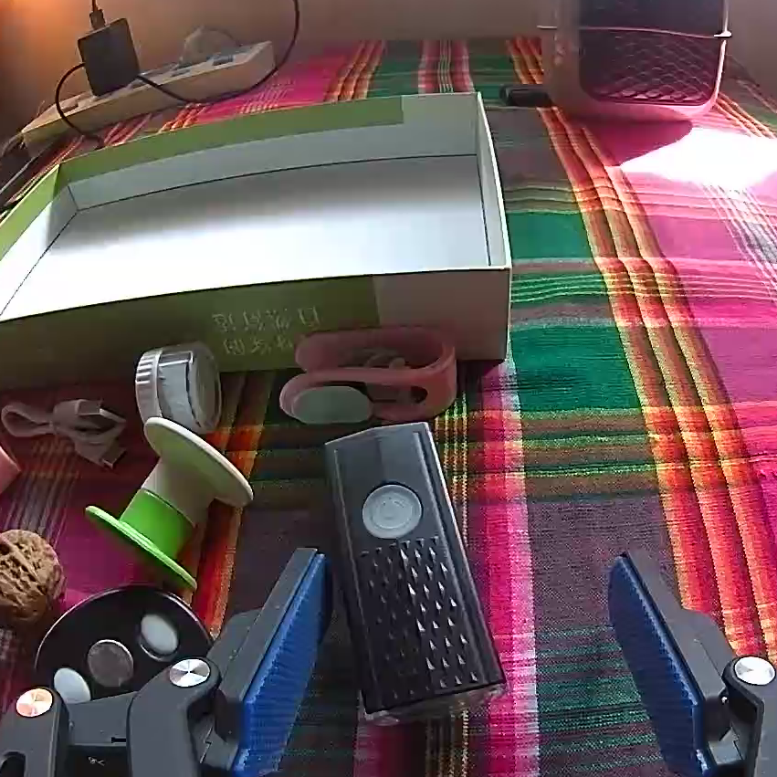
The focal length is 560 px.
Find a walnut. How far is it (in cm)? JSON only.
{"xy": [15, 574], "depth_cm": 10.4}
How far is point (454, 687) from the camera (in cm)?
9.5
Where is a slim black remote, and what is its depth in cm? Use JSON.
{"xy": [415, 620], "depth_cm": 10.3}
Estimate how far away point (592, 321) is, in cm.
18.3
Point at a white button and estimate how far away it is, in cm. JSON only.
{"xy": [390, 513], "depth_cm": 11.7}
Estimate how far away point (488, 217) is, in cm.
20.1
